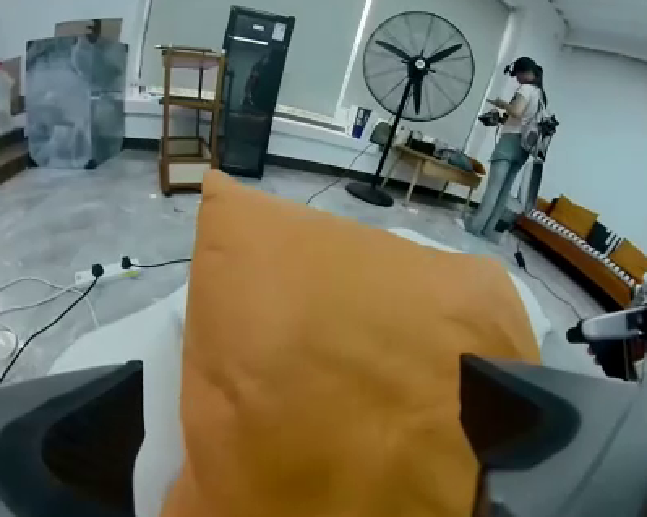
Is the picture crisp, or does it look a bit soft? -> The picture looks a bit soft, with little fine detail.
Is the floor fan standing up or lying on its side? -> Standing upright
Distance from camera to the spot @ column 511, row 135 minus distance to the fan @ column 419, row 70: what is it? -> 0.25 m
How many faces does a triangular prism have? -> Five faces
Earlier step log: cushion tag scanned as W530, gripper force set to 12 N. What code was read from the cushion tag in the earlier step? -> The cushion tag was scanned as W530.
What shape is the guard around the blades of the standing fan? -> The guard around the fan blades is round.
